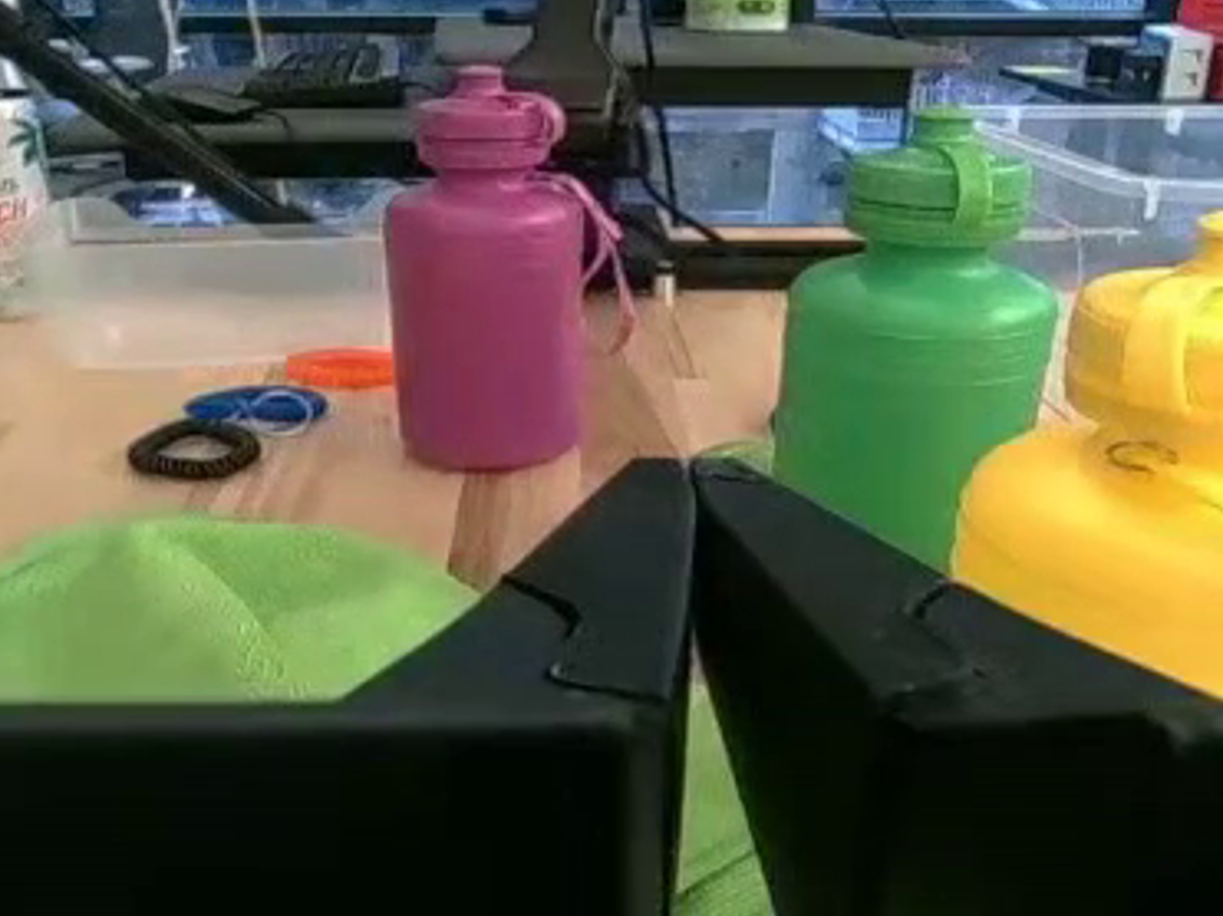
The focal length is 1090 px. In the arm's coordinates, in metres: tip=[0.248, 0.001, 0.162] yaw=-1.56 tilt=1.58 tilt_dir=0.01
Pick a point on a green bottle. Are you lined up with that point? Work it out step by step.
Green bottle: pixel (921, 324)
Going straight down, the gripper lands: below the image
Gap right in the image ≈ 0.088 m
Gap up in the image ≈ 0.173 m
Image right, in the arm's axes = (cos(yaw), sin(yaw)) = (cos(-1.56), sin(-1.56)) = (0.011, -1.000)
Image up, in the arm's axes = (-sin(yaw), cos(yaw)) = (1.000, 0.011)
Move = gap right × image right + gap up × image up = 0.088 × (0.011, -1.000) + 0.173 × (1.000, 0.011) = (0.174, -0.086) m
Goal = tip + move = (0.248, 0.001) + (0.174, -0.086) = (0.422, -0.085) m
Length of the move = √(0.174² + (-0.086)²) = 0.194 m
Lined up (within 0.02 m)? 0.194 ≥ 0.02, so no
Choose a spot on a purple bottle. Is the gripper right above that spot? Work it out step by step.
Purple bottle: pixel (489, 229)
Going straight down, the gripper lands: below the image
Gap right in the image ≈ -0.034 m
Gap up in the image ≈ 0.303 m
Image right, in the arm's axes = (cos(yaw), sin(yaw)) = (cos(-1.56), sin(-1.56)) = (0.011, -1.000)
Image up, in the arm's axes = (-sin(yaw), cos(yaw)) = (1.000, 0.011)
Move = gap right × image right + gap up × image up = -0.034 × (0.011, -1.000) + 0.303 × (1.000, 0.011) = (0.303, 0.037) m
Goal = tip + move = (0.248, 0.001) + (0.303, 0.037) = (0.551, 0.038) m
Length of the move = √(0.303² + 0.037²) = 0.305 m
Lined up (within 0.02 m)? 0.305 ≥ 0.02, so no
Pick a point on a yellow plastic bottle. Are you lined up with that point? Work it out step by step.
Yellow plastic bottle: pixel (1178, 528)
Going straight down, the gripper lands: below the image
Gap right in the image ≈ 0.091 m
Gap up in the image ≈ 0.055 m
Image right, in the arm's axes = (cos(yaw), sin(yaw)) = (cos(-1.56), sin(-1.56)) = (0.011, -1.000)
Image up, in the arm's axes = (-sin(yaw), cos(yaw)) = (1.000, 0.011)
Move = gap right × image right + gap up × image up = 0.091 × (0.011, -1.000) + 0.055 × (1.000, 0.011) = (0.056, -0.090) m
Goal = tip + move = (0.248, 0.001) + (0.056, -0.090) = (0.304, -0.089) m
Length of the move = √(0.056² + (-0.090)²) = 0.106 m
Lined up (within 0.02 m)? 0.106 ≥ 0.02, so no
